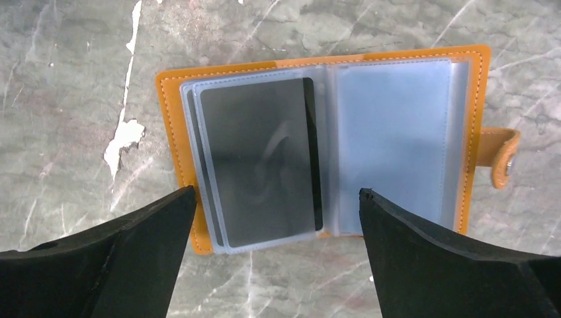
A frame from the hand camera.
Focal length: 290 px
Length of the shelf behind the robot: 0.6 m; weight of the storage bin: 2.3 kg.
Q1. Say the depth of the black credit card located at (258, 159).
A1. about 14.4 centimeters

Q2. I need the actual distance from the black credit card located at (258, 159) to point (253, 218), not the on-screen one.
A2. about 3.3 centimeters

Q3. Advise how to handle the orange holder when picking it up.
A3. Grip it gently by its stitched edge, keeping it level so that nothing slides out of the clear sleeves.

Q4. By what amount is the orange card holder located at (397, 132) deeper than point (155, 275)?
A4. about 3.9 centimeters

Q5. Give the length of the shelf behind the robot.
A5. The shelf behind the robot is 0.6 m long.

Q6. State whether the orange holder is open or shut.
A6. Open, lying flat

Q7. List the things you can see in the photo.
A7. An open orange card holder with clear sleeves and a dark card inside lies on a grey marbled surface between two black gripper fingers.

